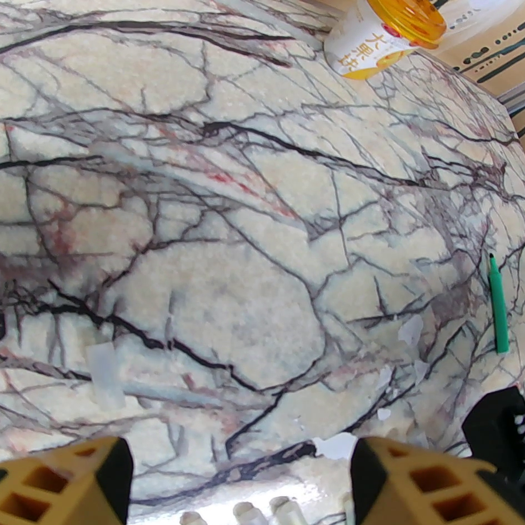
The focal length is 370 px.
Shift needed to aim at the yellow lid at (x=417, y=20), excluding any forward motion? Use centimeters.
Right: 16.0 centimeters, then up: 16.7 centimeters.
How far ahead of the fingertips is the yellow lid at (x=417, y=20), measured along the gripper's pointing direction? Use centimeters.
Approx. 22.6 centimeters.
What's the sideways correction so the jaws line up with the teal pen at (x=496, y=281)? Use centimeters.
Right: 30.8 centimeters.
What translation, sideways and vertical only, points the jaws at the pen cap at (x=289, y=514)? Use centimeters.
Right: 3.8 centimeters, then down: 15.4 centimeters.
